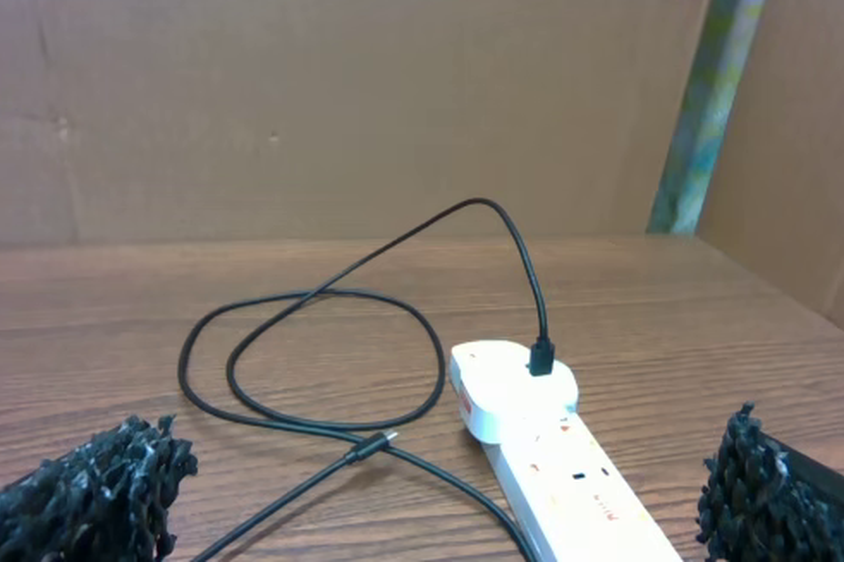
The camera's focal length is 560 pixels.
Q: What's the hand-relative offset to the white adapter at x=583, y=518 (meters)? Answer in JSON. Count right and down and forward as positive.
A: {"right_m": 0.068, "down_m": 0.168, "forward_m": 0.127}
